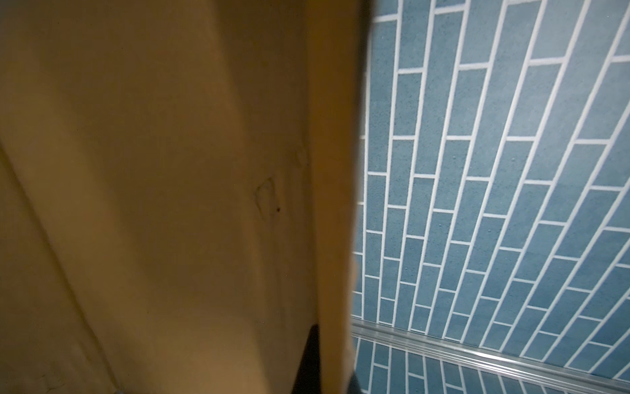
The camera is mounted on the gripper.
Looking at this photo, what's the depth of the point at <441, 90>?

About 33.9 centimetres.

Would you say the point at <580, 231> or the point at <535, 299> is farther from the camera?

The point at <535, 299>.

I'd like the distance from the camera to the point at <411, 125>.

About 37.2 centimetres.

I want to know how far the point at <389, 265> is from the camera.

About 50.8 centimetres.

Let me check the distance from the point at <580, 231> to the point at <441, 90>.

About 31.9 centimetres.

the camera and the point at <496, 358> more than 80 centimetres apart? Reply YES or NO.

NO.

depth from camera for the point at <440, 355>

About 54.6 centimetres.

